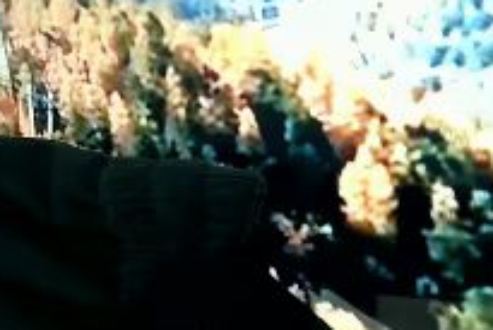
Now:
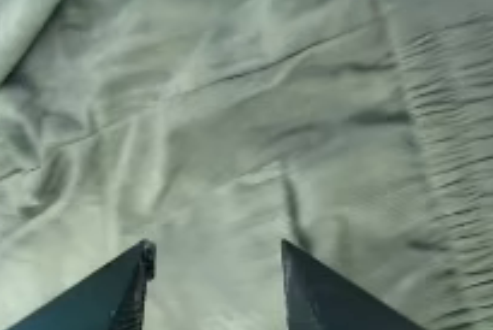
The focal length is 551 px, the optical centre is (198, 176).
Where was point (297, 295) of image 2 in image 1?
on the gripper
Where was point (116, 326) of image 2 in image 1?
on the gripper
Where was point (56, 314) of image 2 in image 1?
on the gripper
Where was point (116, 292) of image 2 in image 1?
on the gripper
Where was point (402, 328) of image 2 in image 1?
on the gripper
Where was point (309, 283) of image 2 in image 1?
on the gripper
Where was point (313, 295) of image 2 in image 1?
on the gripper
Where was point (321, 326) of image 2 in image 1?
on the gripper
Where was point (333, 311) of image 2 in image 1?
on the gripper
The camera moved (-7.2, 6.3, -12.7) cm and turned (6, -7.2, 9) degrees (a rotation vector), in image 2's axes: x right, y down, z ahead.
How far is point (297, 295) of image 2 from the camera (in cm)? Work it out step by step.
In image 1: it moves with the camera, so can't triangulate
Depth ≈ 16.7 cm
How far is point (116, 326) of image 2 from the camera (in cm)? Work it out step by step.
In image 1: it moves with the camera, so can't triangulate
Depth ≈ 15.3 cm
